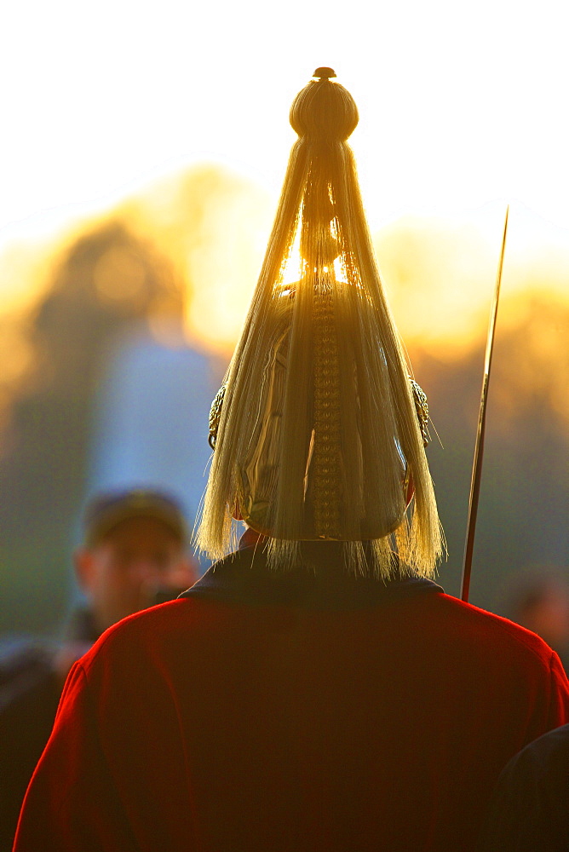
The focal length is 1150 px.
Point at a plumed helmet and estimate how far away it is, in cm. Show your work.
Pixel: (321, 378)
Edge pixels: (314, 75), (352, 569)
Size in pixels = √((352 - 314)² + (569 - 75)²) = 495 px
Actual size ≈ 46.0 cm
Depth = focal length · actual size / size in pixels = 1150 · 46.0 / 495 = 106.9 cm
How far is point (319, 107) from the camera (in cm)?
112.4
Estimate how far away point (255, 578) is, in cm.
101.6
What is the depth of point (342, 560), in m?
1.022
